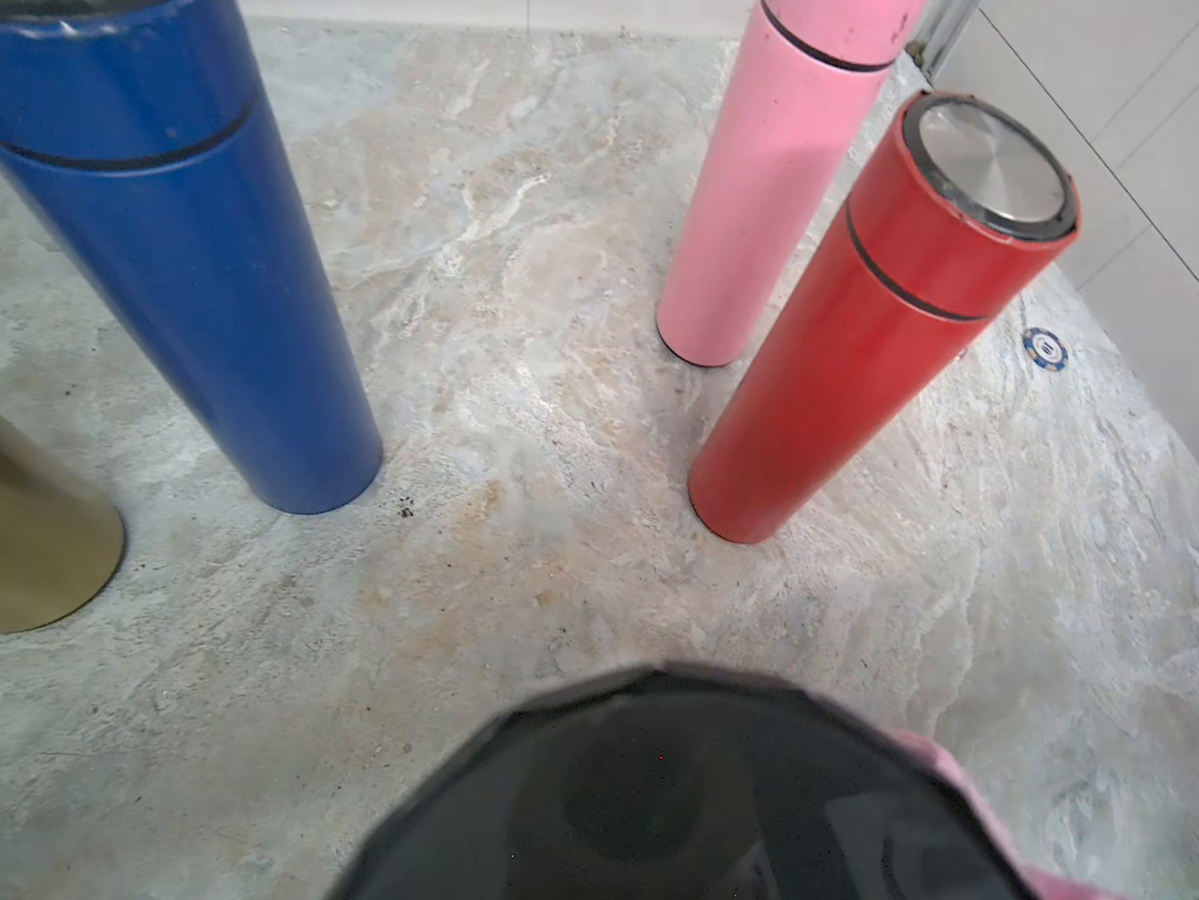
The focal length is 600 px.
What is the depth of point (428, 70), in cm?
45.6
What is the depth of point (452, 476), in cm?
32.4
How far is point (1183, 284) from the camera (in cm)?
51.9
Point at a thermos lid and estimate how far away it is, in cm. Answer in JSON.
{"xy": [983, 161], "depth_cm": 17.5}
